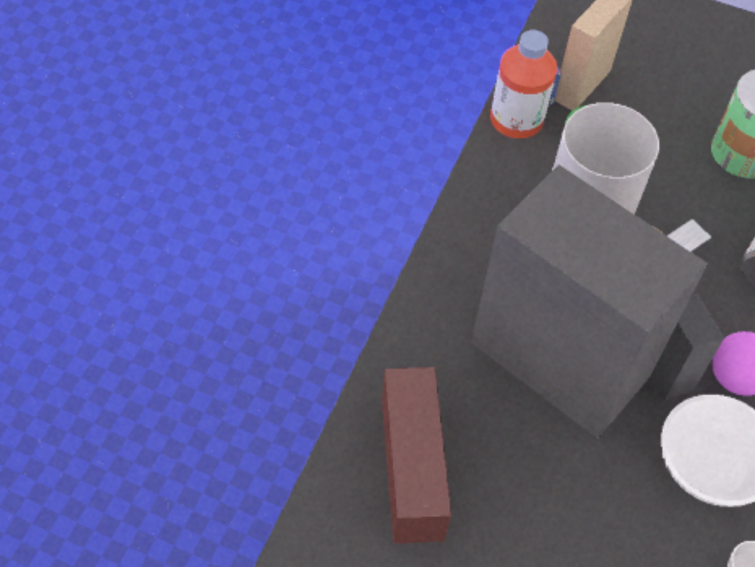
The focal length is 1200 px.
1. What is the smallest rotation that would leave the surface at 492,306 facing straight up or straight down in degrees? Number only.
90
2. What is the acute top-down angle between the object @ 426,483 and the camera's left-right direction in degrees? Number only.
86
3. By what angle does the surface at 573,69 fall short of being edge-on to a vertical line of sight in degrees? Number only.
0
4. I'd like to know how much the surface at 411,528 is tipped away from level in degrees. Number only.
90
